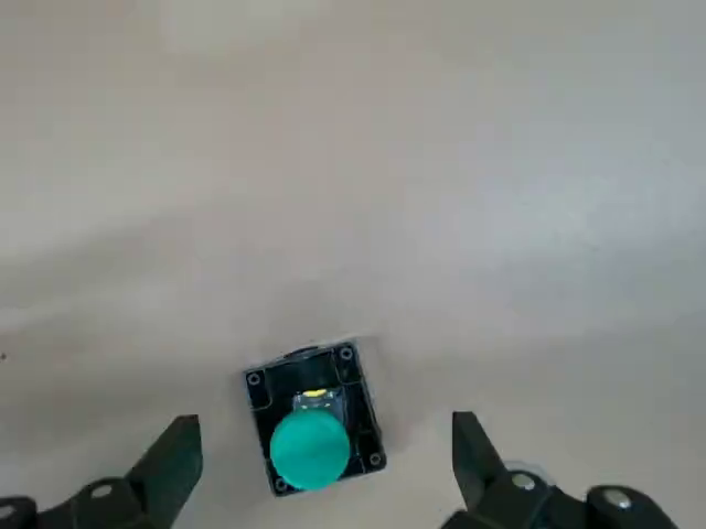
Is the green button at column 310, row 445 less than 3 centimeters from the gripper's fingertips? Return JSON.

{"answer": false}

